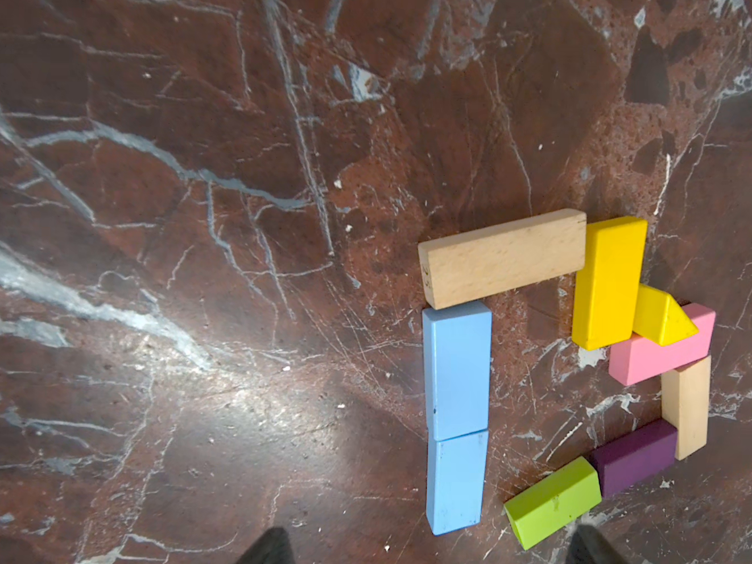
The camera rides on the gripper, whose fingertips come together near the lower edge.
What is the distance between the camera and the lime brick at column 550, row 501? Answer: 24.0 centimetres
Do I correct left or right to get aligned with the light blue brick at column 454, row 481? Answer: right
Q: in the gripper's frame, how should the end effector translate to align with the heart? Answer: right 3.1 centimetres, up 4.0 centimetres
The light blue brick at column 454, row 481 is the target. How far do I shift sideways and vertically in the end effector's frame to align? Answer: right 1.2 centimetres, down 7.1 centimetres
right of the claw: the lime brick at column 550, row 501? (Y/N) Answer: Y
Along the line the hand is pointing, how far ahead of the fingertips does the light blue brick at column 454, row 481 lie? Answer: 8.6 centimetres
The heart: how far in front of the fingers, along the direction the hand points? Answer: 9.8 centimetres
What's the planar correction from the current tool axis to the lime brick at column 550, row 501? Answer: right 7.5 centimetres, down 11.0 centimetres
